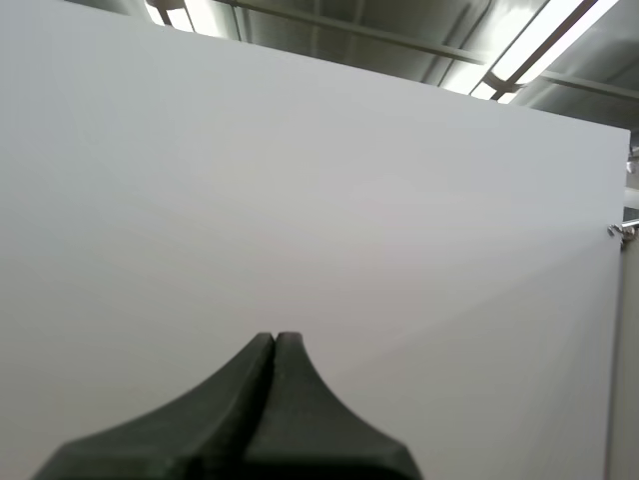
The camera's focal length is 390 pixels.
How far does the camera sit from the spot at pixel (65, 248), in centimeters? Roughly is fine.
39 centimeters
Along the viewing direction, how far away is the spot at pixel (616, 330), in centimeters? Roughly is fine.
44 centimeters
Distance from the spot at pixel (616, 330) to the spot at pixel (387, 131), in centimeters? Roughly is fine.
35 centimeters
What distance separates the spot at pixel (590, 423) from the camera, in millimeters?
426 millimeters
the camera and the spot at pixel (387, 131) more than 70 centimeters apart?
nope
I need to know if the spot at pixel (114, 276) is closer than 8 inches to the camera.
nope
